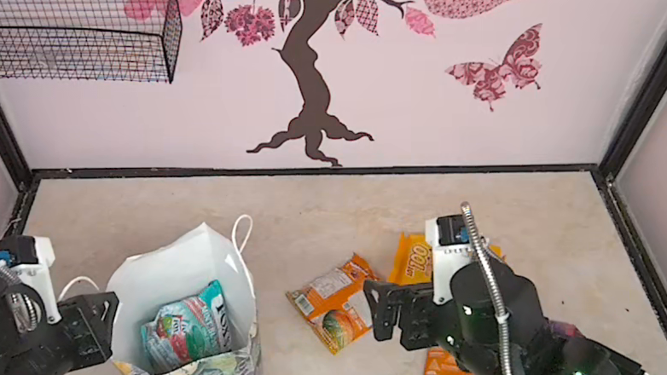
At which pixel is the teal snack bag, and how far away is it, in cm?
(199, 330), 88.9 cm
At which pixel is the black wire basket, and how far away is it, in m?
(0, 9), 0.956 m
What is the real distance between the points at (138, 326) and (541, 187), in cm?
82.7
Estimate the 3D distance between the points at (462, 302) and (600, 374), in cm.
12.7
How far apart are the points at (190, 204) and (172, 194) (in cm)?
4.6
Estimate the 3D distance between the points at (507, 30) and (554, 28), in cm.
8.7
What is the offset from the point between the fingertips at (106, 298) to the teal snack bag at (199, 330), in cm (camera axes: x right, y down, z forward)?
7.9, 6.6, 18.1
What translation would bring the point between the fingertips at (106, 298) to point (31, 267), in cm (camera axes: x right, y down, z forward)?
-4.3, -4.2, -10.1
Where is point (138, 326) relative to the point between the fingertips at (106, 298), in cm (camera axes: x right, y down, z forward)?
0.6, 5.2, 12.5
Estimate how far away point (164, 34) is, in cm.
83.7
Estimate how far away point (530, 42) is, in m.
1.090
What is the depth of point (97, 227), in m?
1.140
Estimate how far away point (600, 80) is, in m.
1.156
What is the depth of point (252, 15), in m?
1.025
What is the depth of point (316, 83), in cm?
114.0
